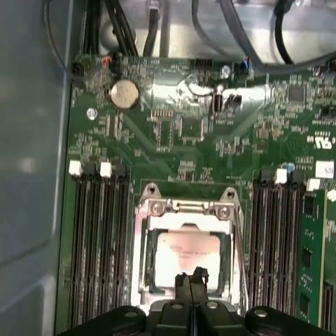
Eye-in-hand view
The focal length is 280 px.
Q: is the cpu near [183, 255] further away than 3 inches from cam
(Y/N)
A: Y
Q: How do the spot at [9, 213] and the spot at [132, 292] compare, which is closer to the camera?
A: The spot at [9, 213]
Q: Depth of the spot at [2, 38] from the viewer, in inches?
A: ~5.1 inches
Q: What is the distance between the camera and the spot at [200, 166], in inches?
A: ~7.9 inches
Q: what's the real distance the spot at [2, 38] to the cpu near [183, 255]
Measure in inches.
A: ~6.3 inches
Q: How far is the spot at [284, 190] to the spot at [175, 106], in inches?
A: ~3.8 inches
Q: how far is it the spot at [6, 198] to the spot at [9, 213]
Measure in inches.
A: ~0.3 inches
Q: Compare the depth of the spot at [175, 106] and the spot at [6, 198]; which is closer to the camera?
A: The spot at [6, 198]
